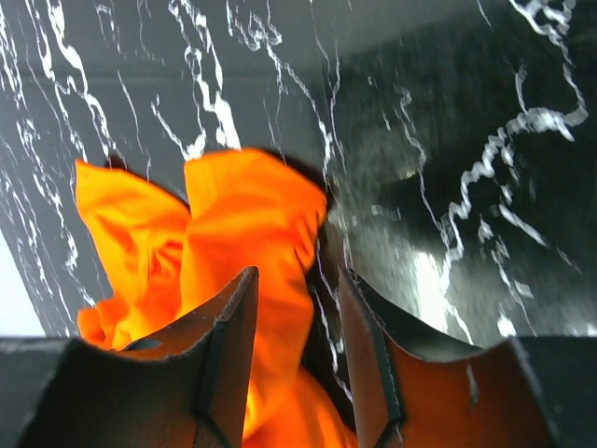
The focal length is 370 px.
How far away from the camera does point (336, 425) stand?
8.10 inches

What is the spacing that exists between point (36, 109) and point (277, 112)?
28.8cm

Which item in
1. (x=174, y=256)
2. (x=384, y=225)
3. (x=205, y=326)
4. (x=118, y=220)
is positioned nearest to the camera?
(x=205, y=326)

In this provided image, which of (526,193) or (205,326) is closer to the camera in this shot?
(205,326)

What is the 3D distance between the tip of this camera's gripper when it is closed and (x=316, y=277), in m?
0.05

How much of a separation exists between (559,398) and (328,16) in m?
0.15

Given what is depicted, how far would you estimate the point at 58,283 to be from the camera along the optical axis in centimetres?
46.0

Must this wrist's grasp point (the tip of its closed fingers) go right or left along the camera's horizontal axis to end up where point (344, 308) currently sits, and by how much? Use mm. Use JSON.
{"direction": "right", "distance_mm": 18}

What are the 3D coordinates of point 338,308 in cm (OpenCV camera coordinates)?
(1.9, 4.3, 19.6)

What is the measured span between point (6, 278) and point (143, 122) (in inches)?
20.13

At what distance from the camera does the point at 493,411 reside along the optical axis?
38mm

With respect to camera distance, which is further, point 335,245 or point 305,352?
point 305,352

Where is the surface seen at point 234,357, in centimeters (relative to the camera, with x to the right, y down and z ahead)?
(-1.8, 3.4, 9.7)

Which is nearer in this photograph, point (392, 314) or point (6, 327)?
point (392, 314)

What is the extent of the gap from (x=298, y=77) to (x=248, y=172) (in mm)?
53

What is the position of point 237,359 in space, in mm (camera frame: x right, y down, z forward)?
(-18, 37, 102)

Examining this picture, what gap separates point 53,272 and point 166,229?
31.1 centimetres

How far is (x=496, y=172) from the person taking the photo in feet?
0.43

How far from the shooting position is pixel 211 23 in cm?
18.4

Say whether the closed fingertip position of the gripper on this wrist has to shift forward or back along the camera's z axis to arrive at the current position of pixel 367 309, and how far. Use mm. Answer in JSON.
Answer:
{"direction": "back", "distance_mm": 50}

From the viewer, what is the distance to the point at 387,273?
171 millimetres

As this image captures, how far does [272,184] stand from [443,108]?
0.08 m

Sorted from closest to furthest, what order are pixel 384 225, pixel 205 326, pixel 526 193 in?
pixel 205 326 → pixel 526 193 → pixel 384 225

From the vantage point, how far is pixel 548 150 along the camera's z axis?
0.12 meters

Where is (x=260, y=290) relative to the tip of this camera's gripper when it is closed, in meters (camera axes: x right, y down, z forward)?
(-0.018, 0.011, 0.027)

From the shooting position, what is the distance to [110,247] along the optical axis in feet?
0.97

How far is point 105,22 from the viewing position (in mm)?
234
